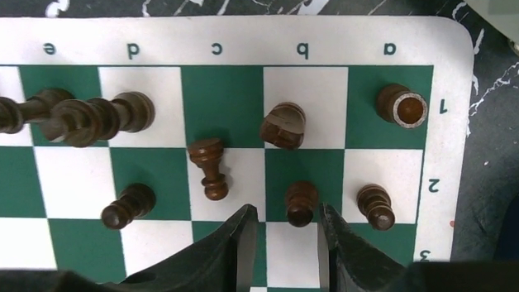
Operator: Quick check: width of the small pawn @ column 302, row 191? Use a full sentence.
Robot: The physical width of the small pawn @ column 302, row 191 comes out to 0.5 in.
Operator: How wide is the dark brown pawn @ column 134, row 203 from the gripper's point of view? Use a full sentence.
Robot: To grasp the dark brown pawn @ column 134, row 203, the gripper must open about 0.5 in.
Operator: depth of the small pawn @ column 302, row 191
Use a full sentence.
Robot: Measured from the camera, the small pawn @ column 302, row 191 is 6.4 in away.
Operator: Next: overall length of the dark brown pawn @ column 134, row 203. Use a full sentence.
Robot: End to end, the dark brown pawn @ column 134, row 203 spans about 1.0 in.
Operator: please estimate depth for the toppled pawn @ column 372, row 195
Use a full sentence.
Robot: The range from the camera to the toppled pawn @ column 372, row 195 is 6.4 in.
